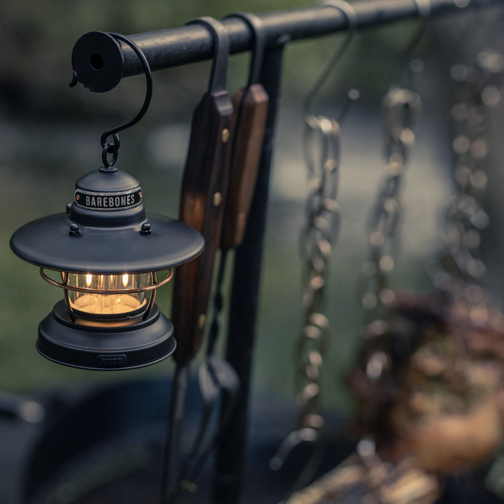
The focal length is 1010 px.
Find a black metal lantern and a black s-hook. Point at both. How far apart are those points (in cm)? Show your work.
Black metal lantern: pixel (107, 274), depth ≈ 58.8 cm
Black s-hook: pixel (139, 115), depth ≈ 58.9 cm
Difference across the image ≈ 9.5 cm
Depth difference = 58.9 − 58.8 = 0.1 cm
Distance = √(difference across the image² + depth difference²) = √(9.5² + 0.1²) = 9.5 cm
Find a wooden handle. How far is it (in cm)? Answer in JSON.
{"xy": [202, 216], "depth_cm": 68.9}
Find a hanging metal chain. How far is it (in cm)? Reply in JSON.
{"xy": [315, 287], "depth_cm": 86.7}
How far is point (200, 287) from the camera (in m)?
0.71
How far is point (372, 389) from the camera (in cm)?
107.5
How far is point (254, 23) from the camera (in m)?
0.71
